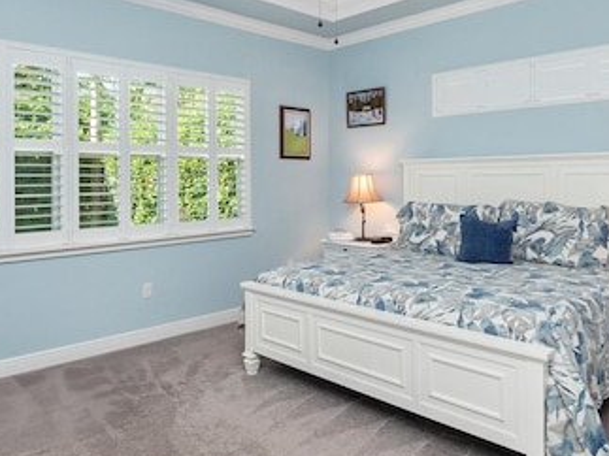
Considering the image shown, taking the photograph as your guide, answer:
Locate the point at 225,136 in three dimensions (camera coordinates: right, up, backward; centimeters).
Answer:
(-75, 87, -478)

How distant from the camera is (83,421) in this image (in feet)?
9.68

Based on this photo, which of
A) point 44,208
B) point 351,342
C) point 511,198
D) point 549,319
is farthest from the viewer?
point 511,198

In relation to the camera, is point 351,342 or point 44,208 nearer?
point 351,342

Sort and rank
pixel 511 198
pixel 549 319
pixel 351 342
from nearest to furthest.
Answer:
pixel 549 319
pixel 351 342
pixel 511 198

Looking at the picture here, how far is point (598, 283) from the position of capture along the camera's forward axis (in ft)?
10.6

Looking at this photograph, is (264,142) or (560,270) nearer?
(560,270)

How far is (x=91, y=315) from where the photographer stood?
397 cm

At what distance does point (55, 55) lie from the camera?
359cm

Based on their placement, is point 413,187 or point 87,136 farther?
point 413,187

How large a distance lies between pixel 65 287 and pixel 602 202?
399cm

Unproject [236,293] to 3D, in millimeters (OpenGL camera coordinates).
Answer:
(-657, -587, -4974)

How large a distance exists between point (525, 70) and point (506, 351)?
2.78m

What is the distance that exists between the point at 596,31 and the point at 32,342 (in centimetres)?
470

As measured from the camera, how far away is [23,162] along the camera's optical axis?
3.54 metres

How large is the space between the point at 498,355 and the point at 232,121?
3.22 metres

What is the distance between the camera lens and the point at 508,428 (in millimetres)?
2496

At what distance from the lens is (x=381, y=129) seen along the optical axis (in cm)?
536

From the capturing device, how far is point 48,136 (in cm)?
362

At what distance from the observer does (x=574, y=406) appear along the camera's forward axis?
91.0 inches

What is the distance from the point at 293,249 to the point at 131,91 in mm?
2341

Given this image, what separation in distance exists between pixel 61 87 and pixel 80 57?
0.91ft

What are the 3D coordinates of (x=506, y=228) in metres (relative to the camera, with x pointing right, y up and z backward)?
(1.42, 0.02, -3.85)
